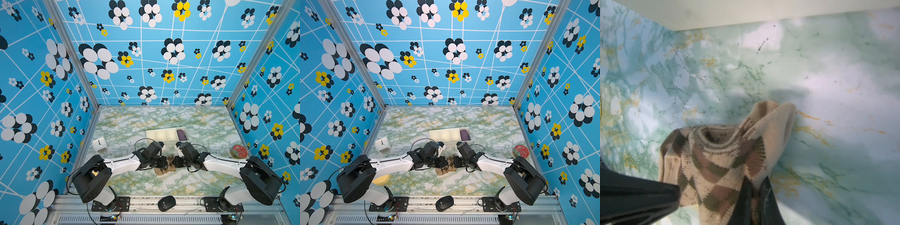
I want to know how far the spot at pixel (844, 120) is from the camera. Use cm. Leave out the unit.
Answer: 8.3
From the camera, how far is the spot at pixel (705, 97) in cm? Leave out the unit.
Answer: 14.2
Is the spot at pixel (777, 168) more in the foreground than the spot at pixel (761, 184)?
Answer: No
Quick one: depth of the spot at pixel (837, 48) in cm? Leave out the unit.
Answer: 8.2
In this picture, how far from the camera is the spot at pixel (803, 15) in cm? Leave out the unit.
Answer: 9.0
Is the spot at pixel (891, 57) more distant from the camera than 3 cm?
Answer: Yes
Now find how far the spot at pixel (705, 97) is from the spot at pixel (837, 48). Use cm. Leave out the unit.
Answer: 12.6
